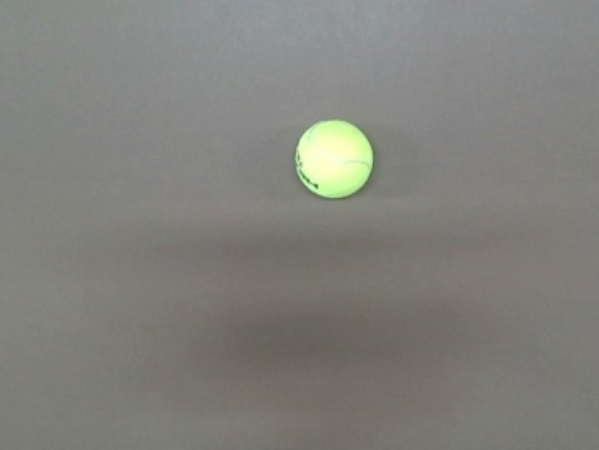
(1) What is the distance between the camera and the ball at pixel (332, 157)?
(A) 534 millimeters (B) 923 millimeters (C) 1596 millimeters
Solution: (A)
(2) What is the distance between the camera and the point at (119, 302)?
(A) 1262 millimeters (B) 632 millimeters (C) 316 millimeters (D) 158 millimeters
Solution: (B)
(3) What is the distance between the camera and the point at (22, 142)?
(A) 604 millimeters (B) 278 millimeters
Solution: (A)
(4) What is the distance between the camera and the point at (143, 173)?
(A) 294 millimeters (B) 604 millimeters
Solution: (B)
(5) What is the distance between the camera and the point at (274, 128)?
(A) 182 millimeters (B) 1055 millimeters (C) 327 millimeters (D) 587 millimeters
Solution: (D)
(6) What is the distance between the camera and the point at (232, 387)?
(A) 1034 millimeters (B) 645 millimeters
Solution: (B)
